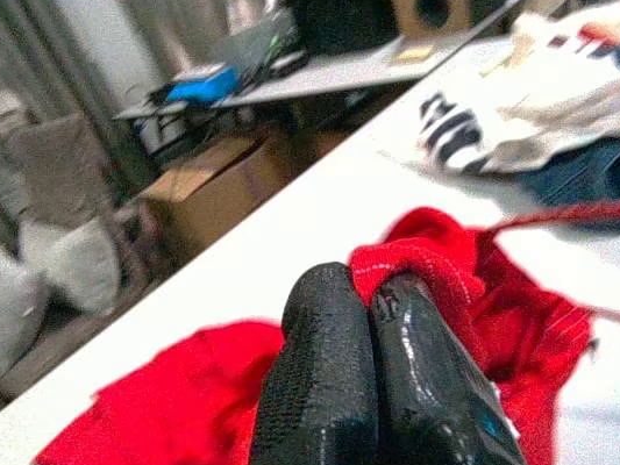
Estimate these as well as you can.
Pixel (597, 43) is how far from the camera? Roughly is fine. Don't use digits.
fifty-five centimetres
5 centimetres: is the red shirt at (433, 269) farther than that from the camera? Yes or no?
yes
Next: pixel (526, 33) or pixel (171, 355), which is closer to the camera?
pixel (171, 355)
Tell me the distance from the viewpoint to pixel (591, 105). Roughly is fine. Don't use digits.
forty-six centimetres
Which sits closer to the camera, pixel (226, 372) or pixel (451, 280), in this frame?
pixel (451, 280)
Depth estimate for pixel (129, 406), please. Roughly is fine. Don't use digits.
forty-three centimetres
How much distance lies between pixel (129, 406) and the red shirt at (433, 269), point to point? Roughly is fine. Don't use digits.
forty-two centimetres
Give the 3D distance separating pixel (451, 280) and pixel (591, 105). Roughly is fine. Don't use digits.
forty-six centimetres
